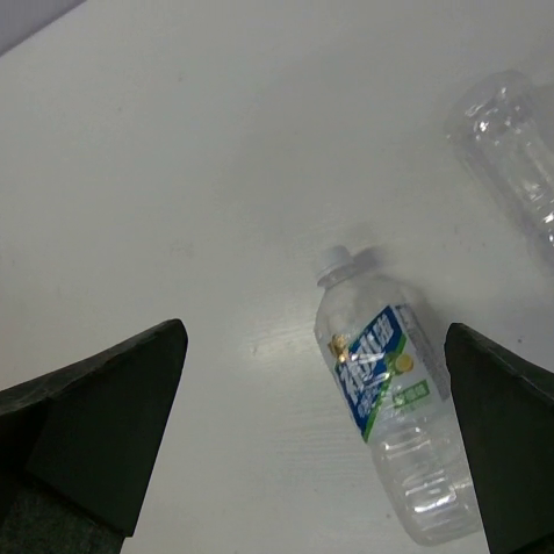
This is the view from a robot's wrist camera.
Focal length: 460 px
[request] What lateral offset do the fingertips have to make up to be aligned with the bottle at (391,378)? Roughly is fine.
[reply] Around 4 cm to the right.
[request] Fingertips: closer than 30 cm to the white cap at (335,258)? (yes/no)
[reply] yes
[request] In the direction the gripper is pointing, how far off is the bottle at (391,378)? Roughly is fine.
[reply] Approximately 5 cm.
